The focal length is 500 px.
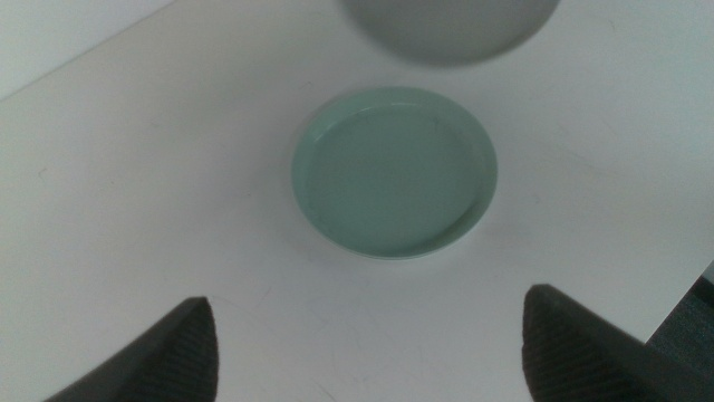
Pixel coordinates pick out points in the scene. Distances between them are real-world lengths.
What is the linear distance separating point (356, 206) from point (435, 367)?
157 millimetres

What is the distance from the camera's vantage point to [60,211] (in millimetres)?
479

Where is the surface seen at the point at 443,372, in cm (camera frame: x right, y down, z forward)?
(6.2, 12.9, 38.7)

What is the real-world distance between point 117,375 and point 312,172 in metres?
0.406

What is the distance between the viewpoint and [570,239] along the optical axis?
43.9cm

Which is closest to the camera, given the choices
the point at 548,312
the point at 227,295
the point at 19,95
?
the point at 548,312

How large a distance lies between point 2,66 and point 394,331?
0.484m

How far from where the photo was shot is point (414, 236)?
1.450 ft

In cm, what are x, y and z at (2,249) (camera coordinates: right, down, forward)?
(-32.8, 4.2, 46.1)

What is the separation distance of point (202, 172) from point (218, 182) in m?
0.021

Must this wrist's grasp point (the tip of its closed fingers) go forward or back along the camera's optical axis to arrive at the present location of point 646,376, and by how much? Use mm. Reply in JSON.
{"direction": "back", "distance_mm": 42}

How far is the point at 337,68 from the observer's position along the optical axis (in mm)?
564

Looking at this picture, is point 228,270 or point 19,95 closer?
point 228,270

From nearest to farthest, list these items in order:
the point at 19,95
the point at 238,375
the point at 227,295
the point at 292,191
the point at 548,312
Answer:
the point at 548,312, the point at 238,375, the point at 227,295, the point at 292,191, the point at 19,95

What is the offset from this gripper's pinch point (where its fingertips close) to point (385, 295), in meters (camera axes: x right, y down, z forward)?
(0.015, 0.048, 0.302)

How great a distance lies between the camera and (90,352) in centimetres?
40.8

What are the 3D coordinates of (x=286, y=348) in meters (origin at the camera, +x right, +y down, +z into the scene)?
(-0.061, 0.116, 0.403)

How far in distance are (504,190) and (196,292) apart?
28.9cm

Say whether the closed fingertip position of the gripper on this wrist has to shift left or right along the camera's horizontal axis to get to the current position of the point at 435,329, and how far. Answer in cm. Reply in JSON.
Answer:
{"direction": "right", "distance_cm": 5.5}

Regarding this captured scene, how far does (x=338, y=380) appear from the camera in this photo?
388 millimetres

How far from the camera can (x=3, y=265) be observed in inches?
17.81

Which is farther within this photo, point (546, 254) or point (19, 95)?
point (19, 95)

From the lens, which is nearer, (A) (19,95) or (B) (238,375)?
(B) (238,375)

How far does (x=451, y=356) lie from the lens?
0.393 meters

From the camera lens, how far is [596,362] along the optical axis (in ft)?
0.284

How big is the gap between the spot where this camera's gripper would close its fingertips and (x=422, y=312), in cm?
30.2

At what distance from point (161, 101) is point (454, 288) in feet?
1.207
